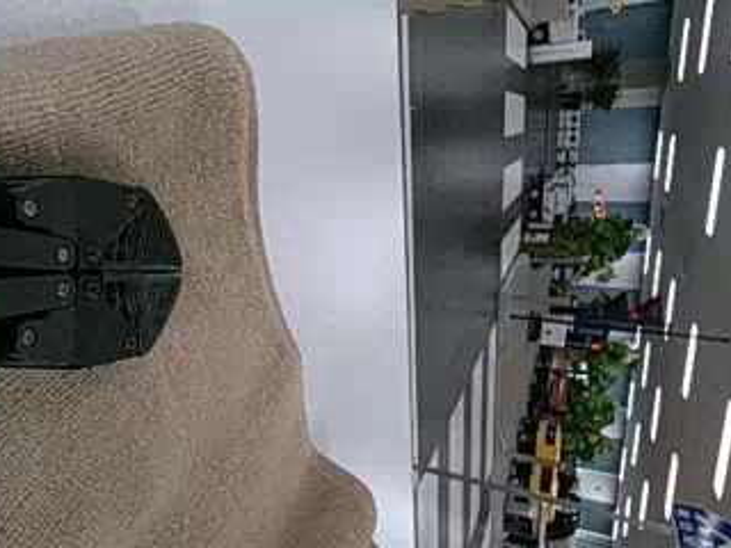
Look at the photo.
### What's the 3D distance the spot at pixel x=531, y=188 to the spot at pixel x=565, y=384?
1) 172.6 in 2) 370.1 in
1) 172.6 in

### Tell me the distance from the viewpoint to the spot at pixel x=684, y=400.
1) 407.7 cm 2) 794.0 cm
2) 794.0 cm

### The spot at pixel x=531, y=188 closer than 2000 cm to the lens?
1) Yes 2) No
1) Yes

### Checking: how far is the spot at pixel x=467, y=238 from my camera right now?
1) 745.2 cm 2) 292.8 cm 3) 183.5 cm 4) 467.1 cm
4) 467.1 cm

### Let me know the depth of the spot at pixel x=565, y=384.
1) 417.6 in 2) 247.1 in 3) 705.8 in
1) 417.6 in

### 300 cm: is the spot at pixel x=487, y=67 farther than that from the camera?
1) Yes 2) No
1) Yes

